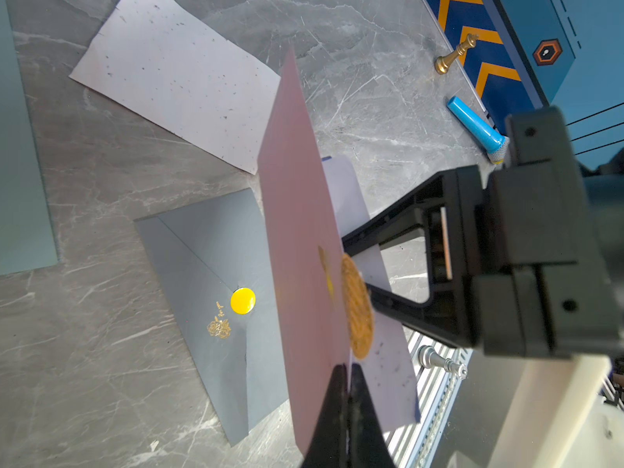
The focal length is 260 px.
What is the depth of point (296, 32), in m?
0.349
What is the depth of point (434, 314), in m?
0.100
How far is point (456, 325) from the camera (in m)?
0.093
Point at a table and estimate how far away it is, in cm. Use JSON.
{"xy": [105, 405], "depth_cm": 21.5}
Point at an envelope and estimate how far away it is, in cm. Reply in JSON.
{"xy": [209, 259], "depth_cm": 26.5}
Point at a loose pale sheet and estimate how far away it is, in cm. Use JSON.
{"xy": [177, 81], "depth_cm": 27.0}
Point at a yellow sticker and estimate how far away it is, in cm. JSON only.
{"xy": [241, 300], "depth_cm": 27.7}
